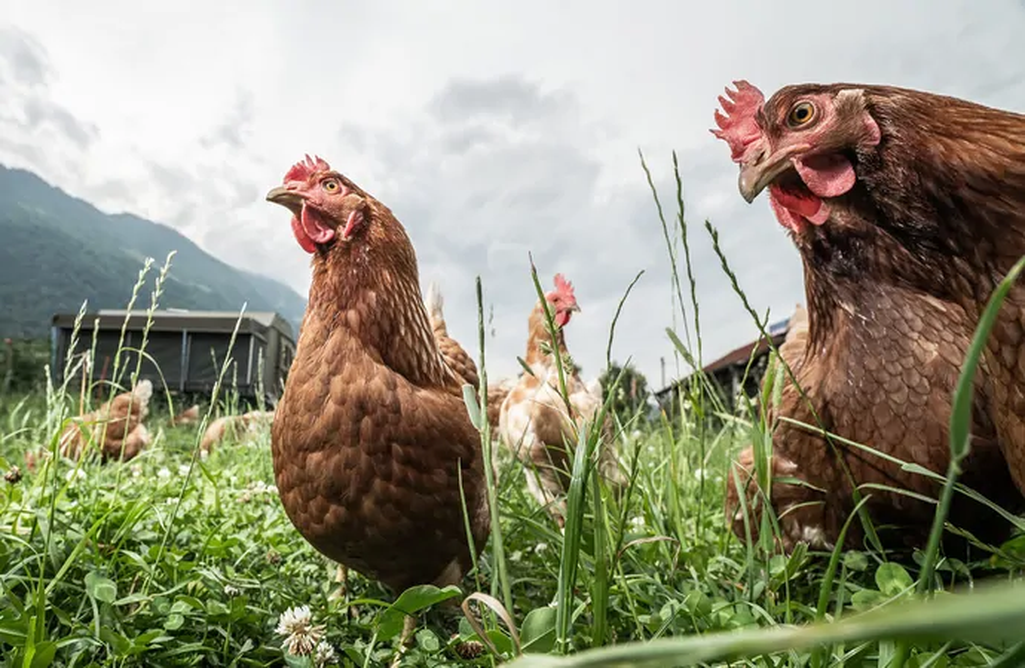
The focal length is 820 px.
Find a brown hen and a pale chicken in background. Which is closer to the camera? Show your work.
Brown hen: pixel (372, 401), depth ≈ 64.9 cm
Pale chicken in background: pixel (550, 411), depth ≈ 114.2 cm
Compare the depths: 64.9 < 114.2
Answer: brown hen
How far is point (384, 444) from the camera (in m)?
0.639
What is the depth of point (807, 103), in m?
0.580
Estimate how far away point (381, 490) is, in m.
0.631
